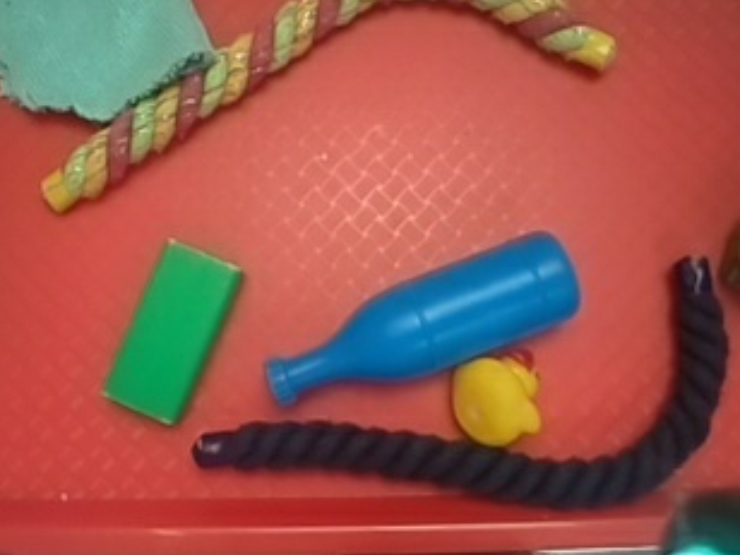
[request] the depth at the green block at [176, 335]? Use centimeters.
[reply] Looks like 28.6 centimeters.
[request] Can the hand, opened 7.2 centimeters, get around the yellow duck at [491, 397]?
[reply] Yes
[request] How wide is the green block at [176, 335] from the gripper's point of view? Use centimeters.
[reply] About 3.0 centimeters, judging by the image.
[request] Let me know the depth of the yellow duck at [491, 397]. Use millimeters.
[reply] The camera is 282 millimeters from the yellow duck at [491, 397].
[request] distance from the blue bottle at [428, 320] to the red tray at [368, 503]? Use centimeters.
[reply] approx 7.0 centimeters
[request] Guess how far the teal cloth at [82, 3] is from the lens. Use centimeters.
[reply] Somewhere near 29.9 centimeters.
